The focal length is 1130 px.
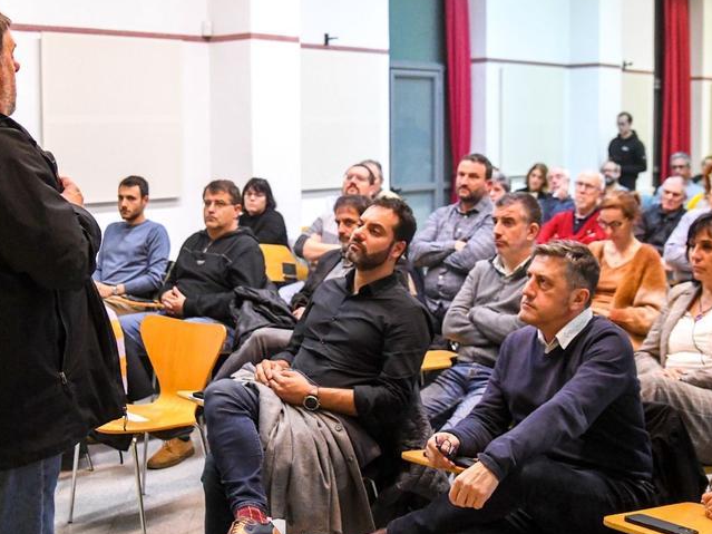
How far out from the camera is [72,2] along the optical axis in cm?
799

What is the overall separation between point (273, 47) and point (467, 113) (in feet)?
10.7

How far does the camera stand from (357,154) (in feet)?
32.8

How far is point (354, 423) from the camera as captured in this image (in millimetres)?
3496

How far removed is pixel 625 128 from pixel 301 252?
6908 mm

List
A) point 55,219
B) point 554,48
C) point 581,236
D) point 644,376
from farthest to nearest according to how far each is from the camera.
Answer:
point 554,48, point 581,236, point 644,376, point 55,219

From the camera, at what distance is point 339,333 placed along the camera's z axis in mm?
3612

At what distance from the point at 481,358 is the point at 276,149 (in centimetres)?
480

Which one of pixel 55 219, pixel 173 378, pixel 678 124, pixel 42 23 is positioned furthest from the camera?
pixel 678 124

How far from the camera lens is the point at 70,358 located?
2.34m

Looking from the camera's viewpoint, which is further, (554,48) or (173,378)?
(554,48)

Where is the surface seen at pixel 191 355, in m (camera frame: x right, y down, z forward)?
(-0.65, 0.35, 4.47)

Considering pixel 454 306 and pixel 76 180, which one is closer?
pixel 454 306

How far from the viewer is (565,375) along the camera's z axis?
3.09 meters

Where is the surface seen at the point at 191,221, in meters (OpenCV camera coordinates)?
(-1.30, -0.36, 8.92)

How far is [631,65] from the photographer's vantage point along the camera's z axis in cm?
1345

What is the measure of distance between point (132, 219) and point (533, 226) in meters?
2.74

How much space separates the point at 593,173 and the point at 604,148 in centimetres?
595

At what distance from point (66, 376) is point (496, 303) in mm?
2407

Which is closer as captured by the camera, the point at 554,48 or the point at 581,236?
the point at 581,236

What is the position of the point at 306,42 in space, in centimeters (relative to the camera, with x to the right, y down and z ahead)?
(-41, -189, 950)

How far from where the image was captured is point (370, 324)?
3565 mm

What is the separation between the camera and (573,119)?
12.7 meters
